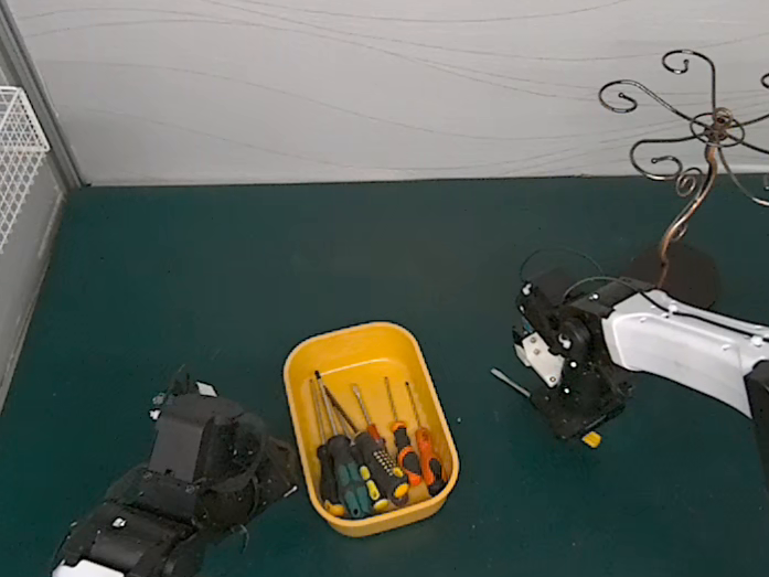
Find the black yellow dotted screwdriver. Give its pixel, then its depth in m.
(383, 467), 0.890 m
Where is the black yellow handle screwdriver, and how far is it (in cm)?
(330, 449), 92.0 cm
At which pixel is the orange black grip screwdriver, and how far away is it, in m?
(430, 471), 0.906 m
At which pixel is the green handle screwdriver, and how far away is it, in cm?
(342, 458), 90.9 cm
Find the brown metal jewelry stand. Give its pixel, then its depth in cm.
(680, 163), 78.9 cm
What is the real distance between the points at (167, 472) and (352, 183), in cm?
65.5
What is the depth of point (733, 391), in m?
0.590
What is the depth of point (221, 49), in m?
1.076
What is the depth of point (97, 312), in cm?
109.2
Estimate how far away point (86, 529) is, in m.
0.581
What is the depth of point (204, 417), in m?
0.631
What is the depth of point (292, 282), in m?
1.135
